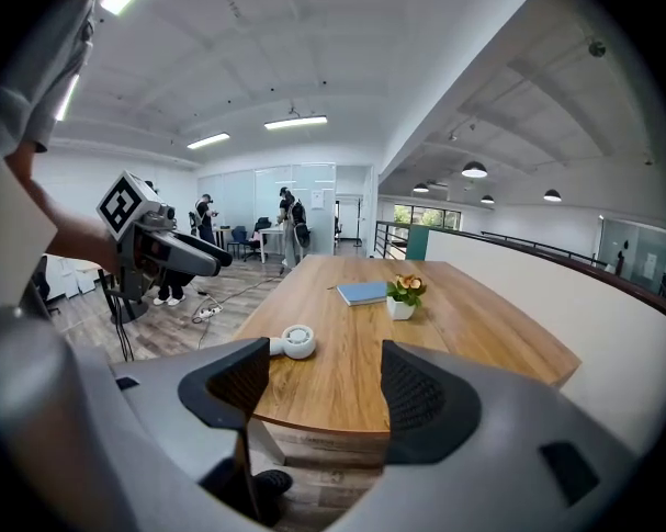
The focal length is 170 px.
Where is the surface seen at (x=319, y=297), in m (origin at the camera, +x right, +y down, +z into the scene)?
(-0.047, 0.113, 0.582)

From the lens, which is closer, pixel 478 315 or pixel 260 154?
pixel 478 315

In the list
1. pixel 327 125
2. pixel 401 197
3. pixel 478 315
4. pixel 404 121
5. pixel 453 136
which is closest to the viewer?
pixel 478 315

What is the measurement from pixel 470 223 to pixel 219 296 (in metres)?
7.575

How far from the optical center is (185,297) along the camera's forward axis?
1.828 meters

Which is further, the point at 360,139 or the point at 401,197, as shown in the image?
the point at 401,197

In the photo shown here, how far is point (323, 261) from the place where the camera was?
1002 millimetres

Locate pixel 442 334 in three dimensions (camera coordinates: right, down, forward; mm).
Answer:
(302, 189, 394)

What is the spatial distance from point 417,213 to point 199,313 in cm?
620.5

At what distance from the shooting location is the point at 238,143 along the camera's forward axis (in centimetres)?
356.7

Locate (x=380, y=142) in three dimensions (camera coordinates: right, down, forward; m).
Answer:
(1.151, -2.975, 3.332)

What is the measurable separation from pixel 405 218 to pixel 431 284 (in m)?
5.362

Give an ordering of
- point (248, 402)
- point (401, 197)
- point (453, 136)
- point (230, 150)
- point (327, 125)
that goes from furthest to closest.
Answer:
1. point (401, 197)
2. point (230, 150)
3. point (327, 125)
4. point (453, 136)
5. point (248, 402)

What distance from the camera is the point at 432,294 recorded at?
61.7cm

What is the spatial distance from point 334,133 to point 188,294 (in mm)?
4476

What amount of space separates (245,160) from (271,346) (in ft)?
17.001

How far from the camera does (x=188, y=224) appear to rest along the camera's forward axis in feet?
13.005

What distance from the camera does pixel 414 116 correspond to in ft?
4.878

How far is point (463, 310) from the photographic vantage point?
492 millimetres

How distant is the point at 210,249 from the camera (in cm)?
24.0

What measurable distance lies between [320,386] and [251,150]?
5249mm

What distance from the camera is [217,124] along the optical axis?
268.9 centimetres

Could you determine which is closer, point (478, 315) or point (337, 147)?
point (478, 315)
